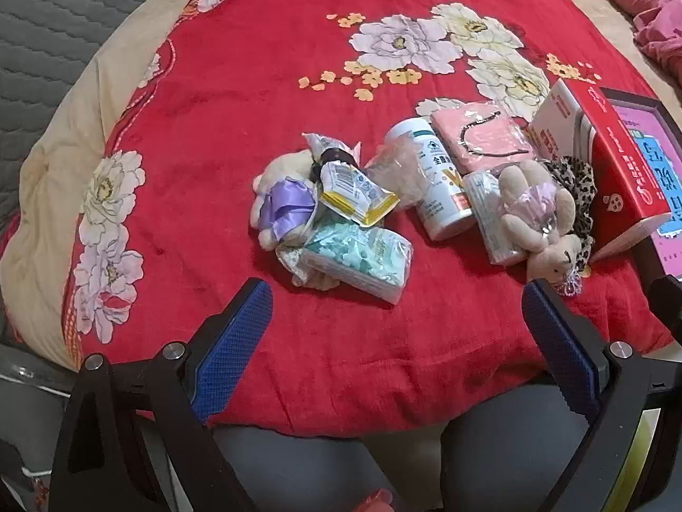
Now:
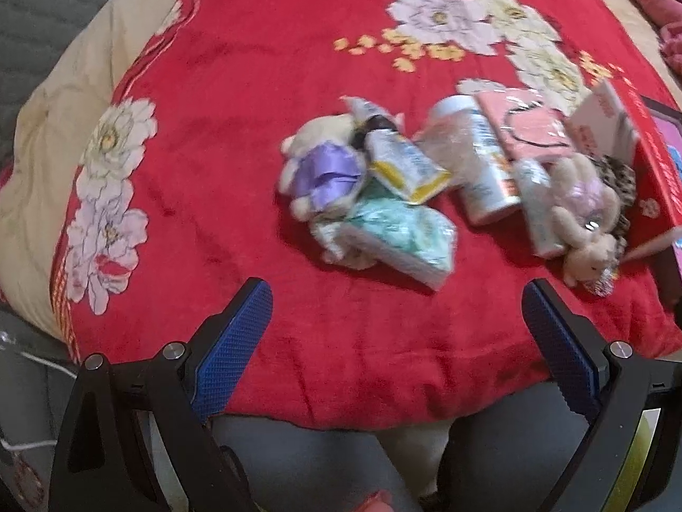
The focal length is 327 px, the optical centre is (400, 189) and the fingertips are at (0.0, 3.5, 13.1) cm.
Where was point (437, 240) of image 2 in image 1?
[390, 257]
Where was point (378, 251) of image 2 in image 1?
[334, 272]
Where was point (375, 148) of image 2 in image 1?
[325, 179]
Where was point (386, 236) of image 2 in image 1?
[340, 258]
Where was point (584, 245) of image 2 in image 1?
[542, 249]
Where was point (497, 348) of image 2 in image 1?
[459, 354]
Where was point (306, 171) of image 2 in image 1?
[269, 206]
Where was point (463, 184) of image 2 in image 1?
[415, 203]
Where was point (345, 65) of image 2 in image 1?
[309, 102]
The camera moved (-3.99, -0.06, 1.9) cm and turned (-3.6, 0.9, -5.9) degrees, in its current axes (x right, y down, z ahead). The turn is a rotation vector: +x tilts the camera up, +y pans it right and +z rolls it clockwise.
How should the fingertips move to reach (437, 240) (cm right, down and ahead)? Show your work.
Same point in image 1: (390, 257)
Lens distortion: small
Without the rotation = (390, 257) rotated by (3.6, -0.9, 5.9) degrees = (379, 234)
Parallax in x = 379 - 437 = -58 px
Pixels from centre = 379 - 400 = -21 px
Depth = (focal length × move right - pixels from centre × move ahead) / parallax = (327 × (-3.99) - (-21) × 1.9) / (-58) = (-1304.73 - (-39.9)) / (-58) = -1264.83 / (-58) = 21.8 cm
Right of the camera = (x - centre x) × depth / focal length = (437 - 400) × 21.8 / 327 = 2.5 cm
Down from the camera = (y - centre y) × depth / focal length = (240 - 189) × 21.8 / 327 = 3.4 cm
Offset = (right, down, depth) - fingertips = (2.5, 3.4, 21.8) - (0.0, 3.5, 13.1) = (2.5, -0.1, 8.7) cm
Would the fingertips close on that exact spot? no
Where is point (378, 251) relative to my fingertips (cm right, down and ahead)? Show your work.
Same point in image 1: (334, 272)
Lens distortion: small
Without the rotation = (334, 272) rotated by (3.6, -0.9, 5.9) degrees = (322, 243)
Parallax in x = 322 - 378 = -56 px
Pixels from centre = 322 - 400 = -78 px
Depth = (focal length × move right - pixels from centre × move ahead) / parallax = (327 × (-3.99) - (-78) × 1.9) / (-56) = (-1304.73 - (-148.2)) / (-56) = -1156.53 / (-56) = 20.7 cm
Right of the camera = (x - centre x) × depth / focal length = (378 - 400) × 20.7 / 327 = -1.4 cm
Down from the camera = (y - centre y) × depth / focal length = (251 - 189) × 20.7 / 327 = 3.9 cm
Offset = (right, down, depth) - fingertips = (-1.4, 3.9, 20.7) - (0.0, 3.5, 13.1) = (-1.4, 0.4, 7.6) cm
Would the fingertips close on that exact spot? no
